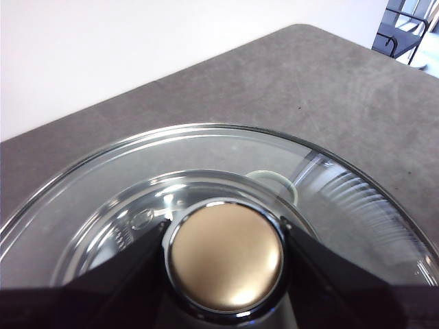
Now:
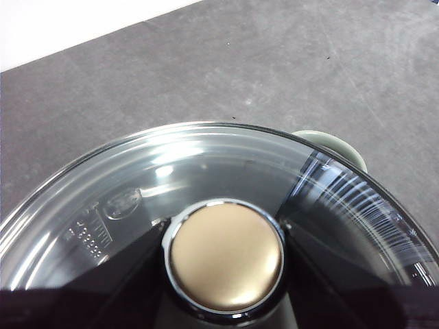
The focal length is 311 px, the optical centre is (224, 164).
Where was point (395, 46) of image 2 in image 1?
[355, 96]
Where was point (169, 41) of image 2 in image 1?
[175, 96]
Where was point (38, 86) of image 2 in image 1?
[75, 134]
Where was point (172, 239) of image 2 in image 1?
moved
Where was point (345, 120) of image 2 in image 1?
hidden
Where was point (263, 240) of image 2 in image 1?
moved
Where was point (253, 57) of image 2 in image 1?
[240, 108]
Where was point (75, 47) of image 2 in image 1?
[102, 103]
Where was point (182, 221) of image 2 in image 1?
moved
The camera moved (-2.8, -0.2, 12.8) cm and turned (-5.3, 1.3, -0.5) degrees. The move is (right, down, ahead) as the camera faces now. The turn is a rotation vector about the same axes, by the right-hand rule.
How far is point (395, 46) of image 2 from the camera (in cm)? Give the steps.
Same point in image 1: (355, 96)
Lens distortion: small
Corrected for the turn = (355, 96) rotated by (5.3, -1.3, 0.5) degrees = (351, 67)
Parallax in x = 351 - 395 = -44 px
Pixels from centre = 351 - 224 = 127 px
Depth = (focal length · move right - pixels from centre · move ahead) / parallax = (311 · (-2.8) - 127 · 12.8) / (-44) = (-870.8 - 1625.6) / (-44) = -2496.4 / (-44) = 56.7 cm
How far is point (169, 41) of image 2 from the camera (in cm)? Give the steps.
Same point in image 1: (175, 96)
Lens distortion: small
Corrected for the turn = (175, 96) rotated by (5.3, -1.3, 0.5) degrees = (167, 64)
Parallax in y = 64 - 41 = 23 px
Pixels from centre = 64 - 164 = -100 px
Depth = (focal length · move down - pixels from centre · move ahead) / parallax = (311 · (-0.2) - (-100) · 12.8) / 23 = (-62.2 - (-1280)) / 23 = 1217.8 / 23 = 52.9 cm
